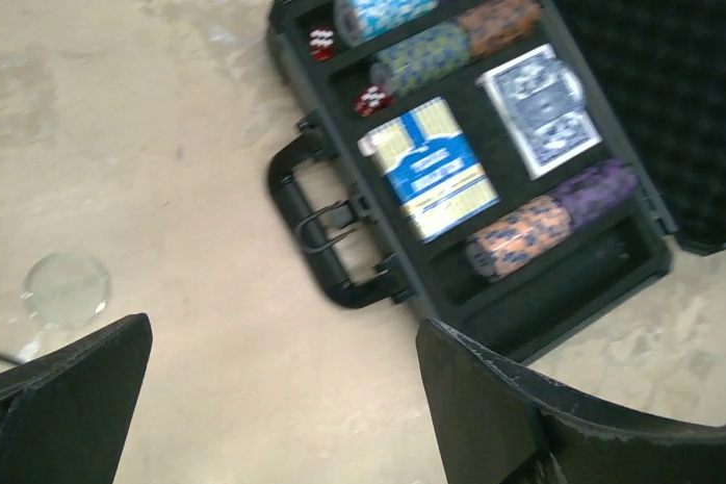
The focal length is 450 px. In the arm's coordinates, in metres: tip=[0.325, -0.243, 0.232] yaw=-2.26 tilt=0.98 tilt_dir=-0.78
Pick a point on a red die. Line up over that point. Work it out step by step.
Red die: pixel (322, 35)
Spot straight below the gripper: (257, 319)
Error right in the image ≈ 0.043 m
Error up in the image ≈ 0.215 m
Image right, in the arm's axes = (cos(yaw), sin(yaw)) = (cos(-2.26), sin(-2.26)) = (-0.636, -0.772)
Image up, in the arm's axes = (-sin(yaw), cos(yaw)) = (0.772, -0.636)
Move = error right · image right + error up · image up = 0.043 · (-0.636, -0.772) + 0.215 · (0.772, -0.636) = (0.139, -0.170) m
Goal = tip + move = (0.325, -0.243) + (0.139, -0.170) = (0.464, -0.413) m
Length of the move = √(0.139² + (-0.170)²) = 0.220 m
Lined up to begin with (within 0.02 m)? 0.220 ≥ 0.02, so no
